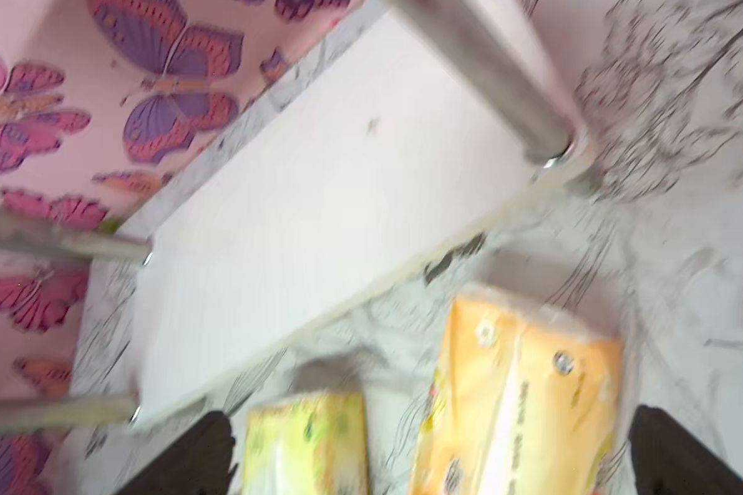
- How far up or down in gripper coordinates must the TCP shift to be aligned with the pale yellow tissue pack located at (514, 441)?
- down: 12.7 cm
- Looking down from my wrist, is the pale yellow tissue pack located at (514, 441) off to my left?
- no
